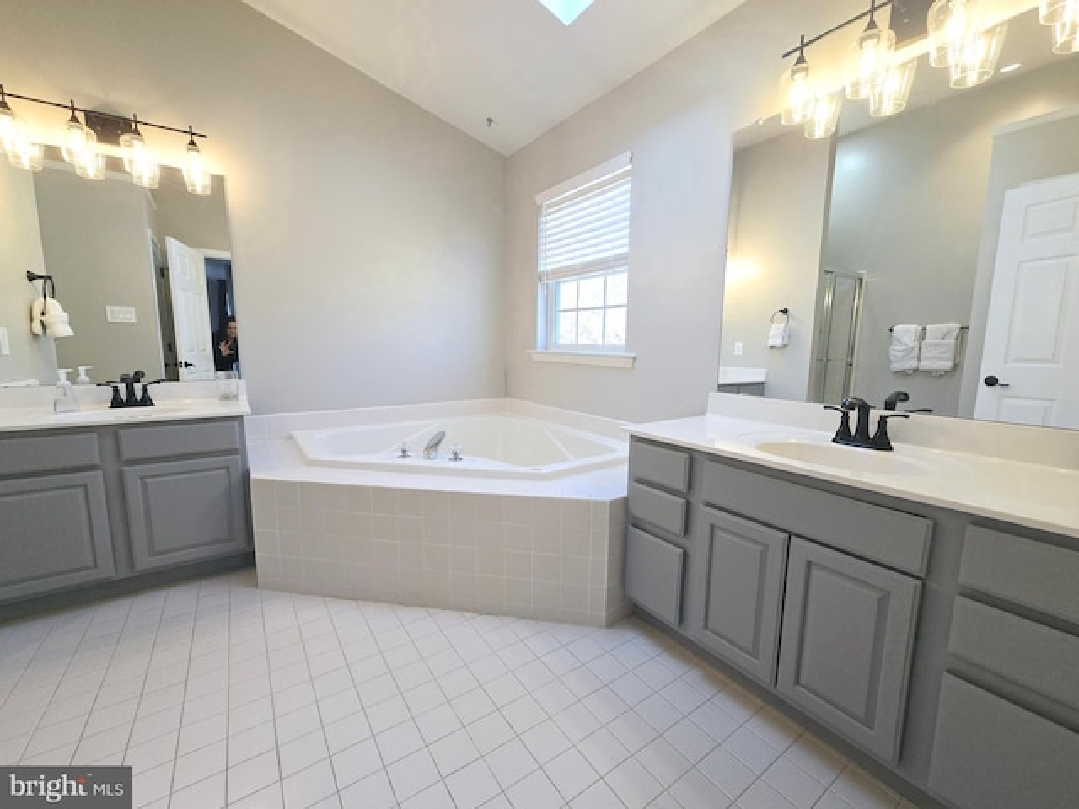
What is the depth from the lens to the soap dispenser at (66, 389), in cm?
201.0
